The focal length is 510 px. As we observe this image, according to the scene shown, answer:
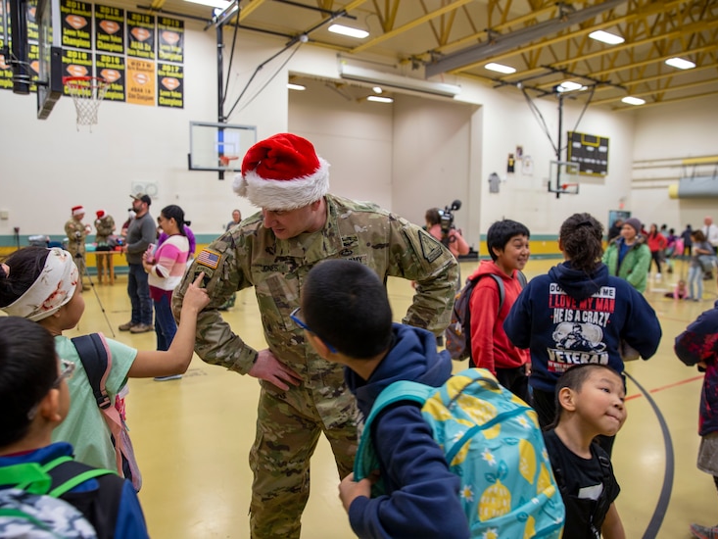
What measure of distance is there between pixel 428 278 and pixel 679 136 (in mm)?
21652

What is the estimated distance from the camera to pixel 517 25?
14745 mm

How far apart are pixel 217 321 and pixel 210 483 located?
4.91 feet

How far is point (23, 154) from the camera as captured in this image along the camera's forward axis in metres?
10.3

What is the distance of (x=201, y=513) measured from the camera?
265cm

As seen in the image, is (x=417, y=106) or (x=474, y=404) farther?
(x=417, y=106)

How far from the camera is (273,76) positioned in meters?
12.7

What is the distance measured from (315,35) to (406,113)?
22.7 ft

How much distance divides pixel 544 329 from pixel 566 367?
183 mm

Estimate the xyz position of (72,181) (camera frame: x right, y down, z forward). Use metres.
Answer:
(-6.16, -1.89, 10.74)

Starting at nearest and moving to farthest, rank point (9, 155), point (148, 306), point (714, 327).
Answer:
point (714, 327) → point (148, 306) → point (9, 155)

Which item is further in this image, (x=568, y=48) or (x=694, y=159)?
(x=694, y=159)

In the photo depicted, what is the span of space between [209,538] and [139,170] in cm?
1048

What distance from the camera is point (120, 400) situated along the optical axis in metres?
1.73

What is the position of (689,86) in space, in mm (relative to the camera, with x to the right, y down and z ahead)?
(10770, -5965, 16774)

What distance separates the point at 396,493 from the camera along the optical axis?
35.7 inches

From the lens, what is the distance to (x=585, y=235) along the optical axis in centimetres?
220

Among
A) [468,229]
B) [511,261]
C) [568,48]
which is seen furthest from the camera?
[468,229]

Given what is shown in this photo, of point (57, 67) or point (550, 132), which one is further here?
point (550, 132)

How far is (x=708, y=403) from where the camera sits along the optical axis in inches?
91.2

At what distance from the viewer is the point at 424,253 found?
198cm

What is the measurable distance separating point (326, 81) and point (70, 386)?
17.7 metres

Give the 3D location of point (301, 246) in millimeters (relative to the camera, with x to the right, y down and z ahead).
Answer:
(-213, -85, 1856)
